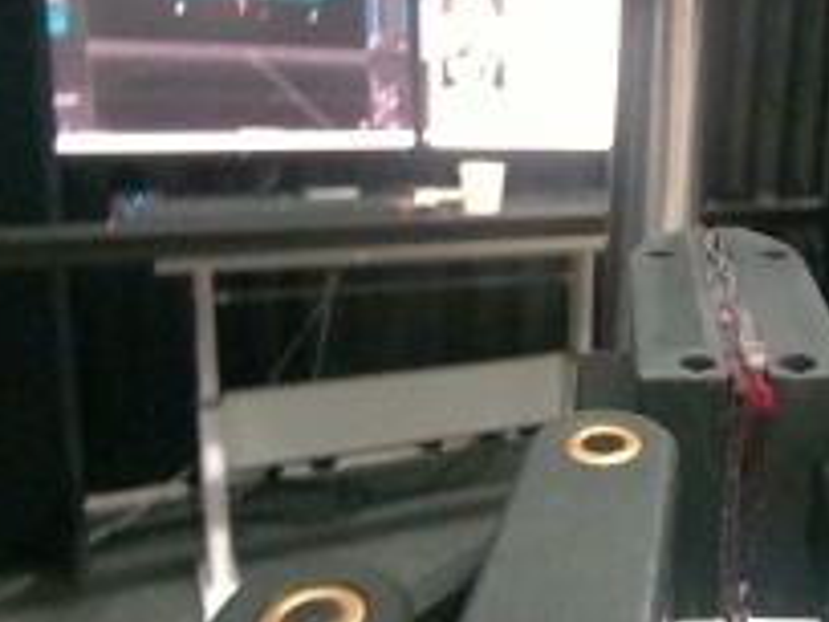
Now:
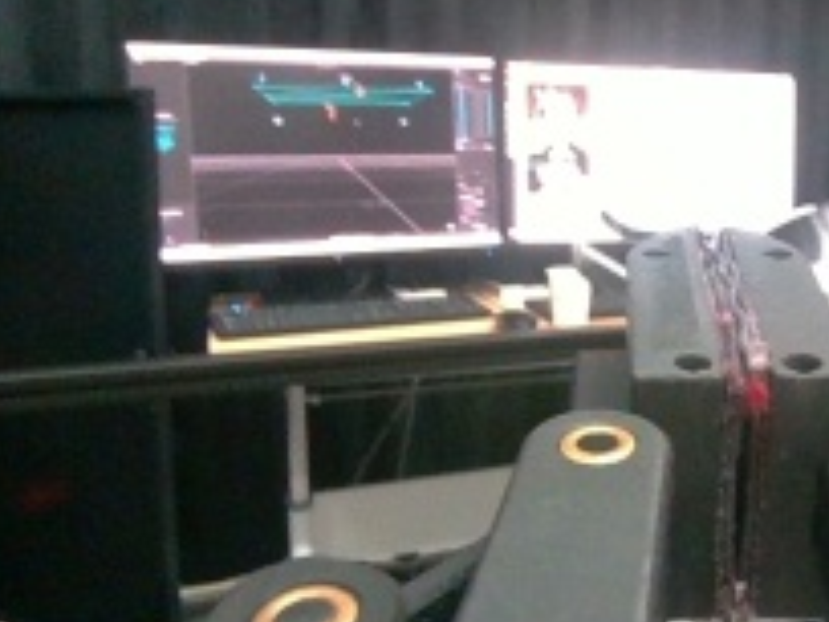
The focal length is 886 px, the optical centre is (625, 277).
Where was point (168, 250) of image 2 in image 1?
[64, 137]
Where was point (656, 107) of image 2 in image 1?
[573, 13]
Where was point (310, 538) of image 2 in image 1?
[221, 438]
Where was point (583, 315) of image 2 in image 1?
[494, 211]
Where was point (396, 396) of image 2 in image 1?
[311, 298]
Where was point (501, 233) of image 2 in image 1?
[415, 135]
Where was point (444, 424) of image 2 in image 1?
[360, 326]
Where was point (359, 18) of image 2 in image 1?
out of view
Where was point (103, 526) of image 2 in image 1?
[3, 424]
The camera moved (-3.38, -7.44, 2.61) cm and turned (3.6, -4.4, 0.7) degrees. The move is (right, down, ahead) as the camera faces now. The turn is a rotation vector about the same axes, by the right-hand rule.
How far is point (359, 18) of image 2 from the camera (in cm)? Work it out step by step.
Match in image 1: out of view, so can't triangulate
Depth by eye ≈ 183.9 cm
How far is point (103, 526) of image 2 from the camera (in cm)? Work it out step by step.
Match in image 1: (3, 424)
Lens distortion: small
Without the rotation = (3, 424) rotated by (-3.6, 4.4, -0.7) degrees = (95, 480)
Disparity in y = 480 − 526 = -46 px
Pixels from centre = 480 − 277 = 203 px
Depth = (focal length × move down − pixels from centre × move ahead) / disparity = (886 × (-7.44) − 203 × 2.61) / (-46) = (-6591.84 − 529.83) / (-46) = -7121.67 / (-46) = 154.8 cm
